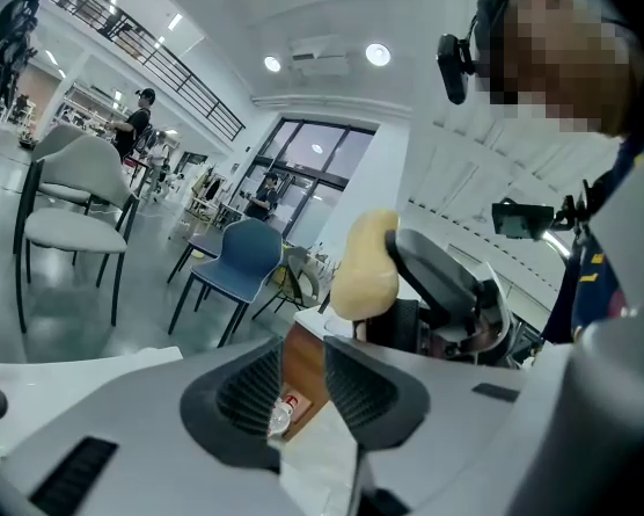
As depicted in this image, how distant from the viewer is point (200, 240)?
1.292 meters

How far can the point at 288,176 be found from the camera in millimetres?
4415

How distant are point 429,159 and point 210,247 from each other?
266.0cm

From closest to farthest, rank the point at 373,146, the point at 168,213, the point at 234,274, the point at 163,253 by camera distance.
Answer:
1. the point at 234,274
2. the point at 163,253
3. the point at 168,213
4. the point at 373,146

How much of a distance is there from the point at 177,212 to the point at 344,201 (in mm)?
3757

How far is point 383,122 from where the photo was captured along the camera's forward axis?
3.552 m

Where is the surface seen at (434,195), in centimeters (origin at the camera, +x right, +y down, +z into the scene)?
(187.9, -101.0, 256.9)

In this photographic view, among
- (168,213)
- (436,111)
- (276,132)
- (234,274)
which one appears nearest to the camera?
(234,274)

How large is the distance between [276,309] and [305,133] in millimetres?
5019

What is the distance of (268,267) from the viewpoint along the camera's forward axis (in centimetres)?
116.8

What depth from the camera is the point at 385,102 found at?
318.3cm

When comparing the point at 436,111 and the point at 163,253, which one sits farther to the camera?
the point at 163,253

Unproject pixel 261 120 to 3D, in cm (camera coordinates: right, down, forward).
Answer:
(-192.6, -459.2, 464.6)

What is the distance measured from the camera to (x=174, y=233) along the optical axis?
210.8cm

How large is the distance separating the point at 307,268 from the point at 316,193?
115.48 inches

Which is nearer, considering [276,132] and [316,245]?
[316,245]

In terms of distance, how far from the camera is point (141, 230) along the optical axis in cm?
151.5

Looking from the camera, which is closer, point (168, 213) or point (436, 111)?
point (436, 111)

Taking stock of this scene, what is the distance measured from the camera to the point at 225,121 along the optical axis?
13.682 ft

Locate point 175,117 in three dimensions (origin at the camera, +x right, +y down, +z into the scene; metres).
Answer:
(-3.931, -3.881, 2.999)

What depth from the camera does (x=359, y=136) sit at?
4119 mm

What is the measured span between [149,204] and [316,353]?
4.173 metres

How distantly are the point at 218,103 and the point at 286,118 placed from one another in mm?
2238
